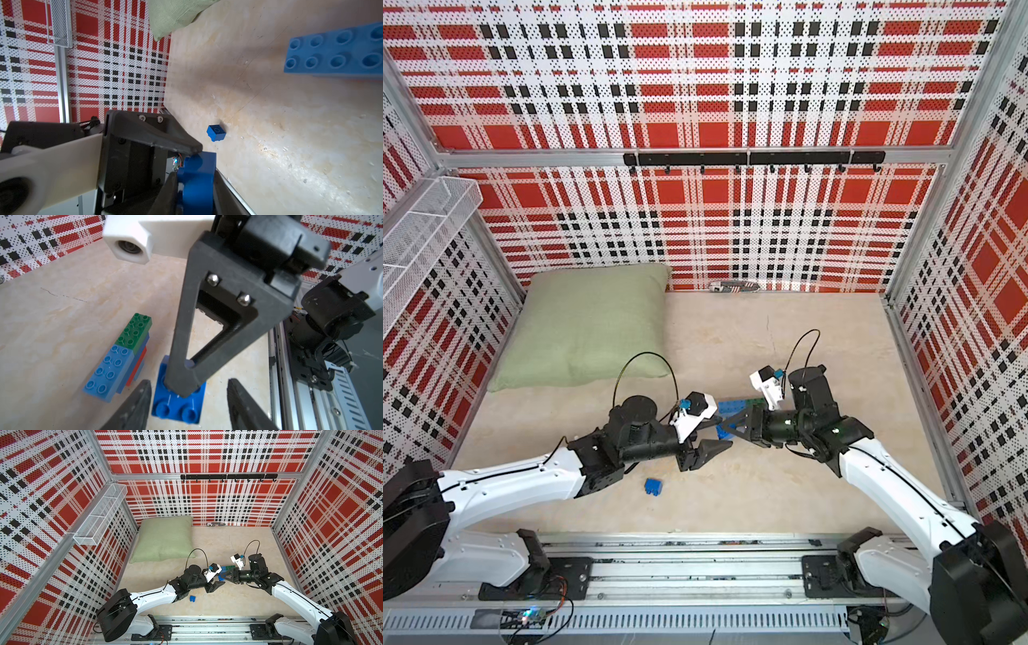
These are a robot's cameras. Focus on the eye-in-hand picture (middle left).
- the blue toy brick located at x=119, y=360 L-R distance from jaws: left: 10 cm
- the blue toy brick located at x=119, y=360 offset from fingertips along pointing direction: 8 cm
